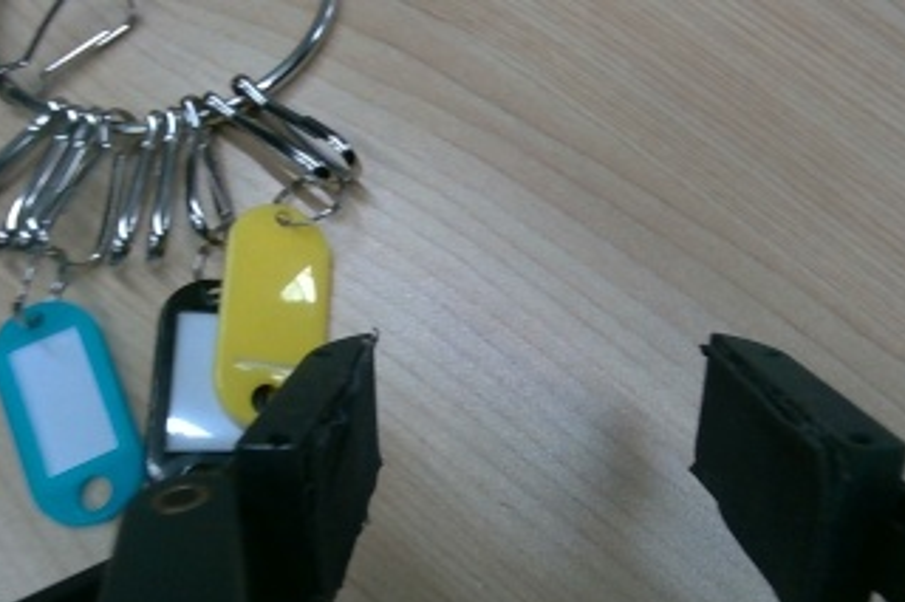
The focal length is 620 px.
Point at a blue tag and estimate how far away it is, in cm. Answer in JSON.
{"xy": [60, 402], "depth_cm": 12.1}
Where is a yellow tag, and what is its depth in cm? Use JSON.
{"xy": [275, 303], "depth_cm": 12.6}
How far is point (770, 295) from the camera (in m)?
0.140
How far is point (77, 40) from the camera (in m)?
0.149
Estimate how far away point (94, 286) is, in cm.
13.2
